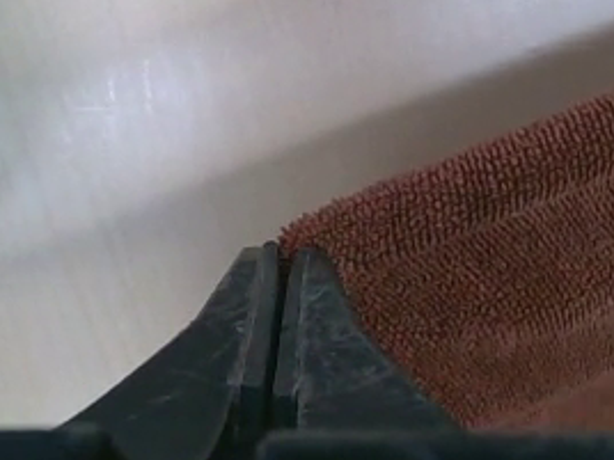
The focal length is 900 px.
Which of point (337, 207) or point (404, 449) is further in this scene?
point (337, 207)

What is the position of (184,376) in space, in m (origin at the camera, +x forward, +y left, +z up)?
(0.092, 0.012, -0.015)

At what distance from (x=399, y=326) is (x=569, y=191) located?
0.140 feet

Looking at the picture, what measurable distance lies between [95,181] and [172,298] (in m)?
0.037

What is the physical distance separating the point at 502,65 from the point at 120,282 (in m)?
0.114

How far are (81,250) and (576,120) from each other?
0.130 meters

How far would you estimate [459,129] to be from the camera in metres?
0.231

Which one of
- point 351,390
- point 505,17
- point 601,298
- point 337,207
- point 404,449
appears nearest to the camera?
point 404,449

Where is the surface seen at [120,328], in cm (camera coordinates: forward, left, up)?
(24.0, 4.9, -2.6)

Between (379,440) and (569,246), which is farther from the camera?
(569,246)

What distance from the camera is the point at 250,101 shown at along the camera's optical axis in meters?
0.228

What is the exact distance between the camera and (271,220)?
0.236 meters

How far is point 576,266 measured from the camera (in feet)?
0.616

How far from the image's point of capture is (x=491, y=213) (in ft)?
0.563

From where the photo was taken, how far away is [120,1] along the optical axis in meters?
0.221

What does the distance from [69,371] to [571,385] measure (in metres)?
0.129

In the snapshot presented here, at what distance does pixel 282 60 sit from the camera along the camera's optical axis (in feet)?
0.743

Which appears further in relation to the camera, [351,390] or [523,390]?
[523,390]

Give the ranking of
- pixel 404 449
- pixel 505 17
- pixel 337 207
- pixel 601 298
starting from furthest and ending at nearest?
pixel 505 17
pixel 601 298
pixel 337 207
pixel 404 449

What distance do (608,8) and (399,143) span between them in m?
0.064

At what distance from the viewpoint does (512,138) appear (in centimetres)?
17.2

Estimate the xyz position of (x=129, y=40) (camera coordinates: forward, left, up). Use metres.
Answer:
(0.223, 0.045, 0.048)

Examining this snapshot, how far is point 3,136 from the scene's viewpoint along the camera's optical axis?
22.7cm
